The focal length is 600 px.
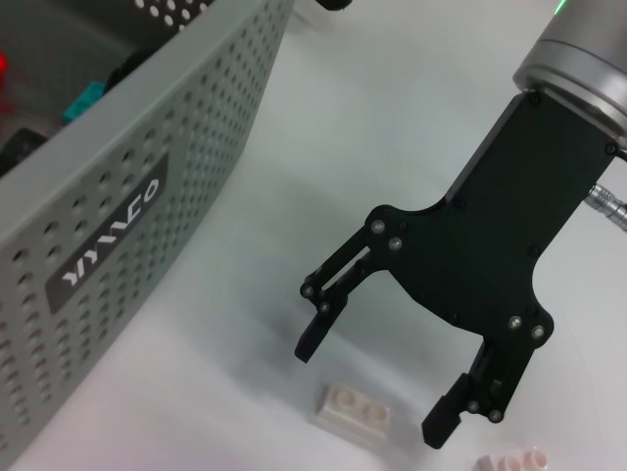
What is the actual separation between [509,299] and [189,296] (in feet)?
0.497

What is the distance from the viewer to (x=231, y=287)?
11.85 inches

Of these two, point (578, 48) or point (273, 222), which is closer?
point (578, 48)

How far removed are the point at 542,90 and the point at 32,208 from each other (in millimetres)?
154

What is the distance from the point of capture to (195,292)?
293mm

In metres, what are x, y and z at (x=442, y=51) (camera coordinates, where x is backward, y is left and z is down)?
(-0.490, -0.110, -0.154)

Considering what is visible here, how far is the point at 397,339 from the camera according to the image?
1.031 ft

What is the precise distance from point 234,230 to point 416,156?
14.9 centimetres

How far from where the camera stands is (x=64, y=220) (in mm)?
149

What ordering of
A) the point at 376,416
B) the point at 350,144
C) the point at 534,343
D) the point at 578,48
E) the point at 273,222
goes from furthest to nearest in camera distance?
the point at 350,144 > the point at 273,222 > the point at 376,416 > the point at 534,343 > the point at 578,48

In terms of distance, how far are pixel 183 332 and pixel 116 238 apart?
0.102m

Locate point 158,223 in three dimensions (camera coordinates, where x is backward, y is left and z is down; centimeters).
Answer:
(-22.1, 5.5, -0.6)

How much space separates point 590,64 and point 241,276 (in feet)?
0.614

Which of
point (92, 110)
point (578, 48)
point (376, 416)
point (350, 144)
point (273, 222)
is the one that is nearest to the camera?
point (92, 110)

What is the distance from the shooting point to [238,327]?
0.290m

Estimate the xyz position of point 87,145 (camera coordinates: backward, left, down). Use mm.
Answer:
(-128, 47, -20)

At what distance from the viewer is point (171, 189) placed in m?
0.216

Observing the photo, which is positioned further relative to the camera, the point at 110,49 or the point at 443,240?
the point at 110,49

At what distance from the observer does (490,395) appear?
0.223 meters

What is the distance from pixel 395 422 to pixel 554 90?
0.557ft

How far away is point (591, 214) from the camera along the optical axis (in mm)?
425

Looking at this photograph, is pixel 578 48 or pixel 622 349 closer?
pixel 578 48

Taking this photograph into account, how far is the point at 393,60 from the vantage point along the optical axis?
1.519 ft
